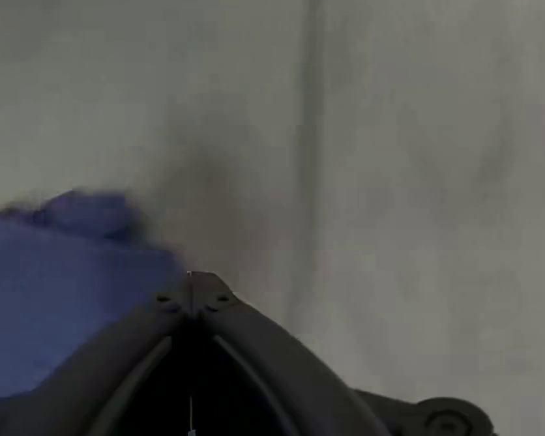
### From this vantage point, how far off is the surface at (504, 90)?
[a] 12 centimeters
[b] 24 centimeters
b

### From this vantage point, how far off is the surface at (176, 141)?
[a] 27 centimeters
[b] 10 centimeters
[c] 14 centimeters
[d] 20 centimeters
a

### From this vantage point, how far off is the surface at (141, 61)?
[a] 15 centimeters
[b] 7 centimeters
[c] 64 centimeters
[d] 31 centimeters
d

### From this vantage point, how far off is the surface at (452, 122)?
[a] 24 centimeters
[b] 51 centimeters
a

